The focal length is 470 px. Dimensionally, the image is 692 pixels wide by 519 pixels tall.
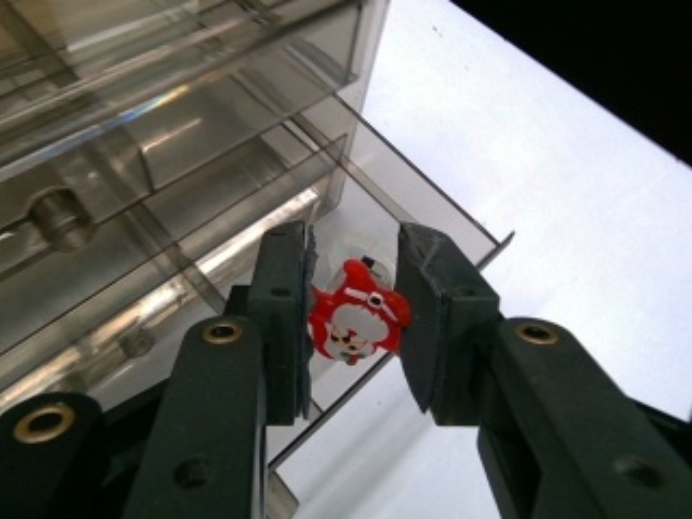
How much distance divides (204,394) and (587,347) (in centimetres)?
18.4

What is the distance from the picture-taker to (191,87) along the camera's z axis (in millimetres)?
105

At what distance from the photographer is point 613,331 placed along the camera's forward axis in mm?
206

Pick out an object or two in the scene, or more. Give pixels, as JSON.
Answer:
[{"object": "pulled-out clear drawer", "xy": [424, 221]}]

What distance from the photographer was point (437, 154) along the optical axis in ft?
0.797

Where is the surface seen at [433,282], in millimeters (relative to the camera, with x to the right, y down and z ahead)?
(16, 4, 86)

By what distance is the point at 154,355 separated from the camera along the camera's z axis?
0.545 ft

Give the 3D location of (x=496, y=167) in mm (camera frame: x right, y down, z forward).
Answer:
(77, -47, 245)

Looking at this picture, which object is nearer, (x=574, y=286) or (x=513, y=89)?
(x=574, y=286)

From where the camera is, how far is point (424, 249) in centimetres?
9.8

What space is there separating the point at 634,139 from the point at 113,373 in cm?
29.2

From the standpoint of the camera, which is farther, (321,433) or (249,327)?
(321,433)

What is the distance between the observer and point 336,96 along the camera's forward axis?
0.491 ft

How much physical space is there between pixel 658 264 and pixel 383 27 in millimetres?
203

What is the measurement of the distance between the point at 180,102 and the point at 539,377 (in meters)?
0.092

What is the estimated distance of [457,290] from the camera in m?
0.083

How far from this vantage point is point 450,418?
87 mm

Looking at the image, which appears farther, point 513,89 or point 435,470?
point 513,89
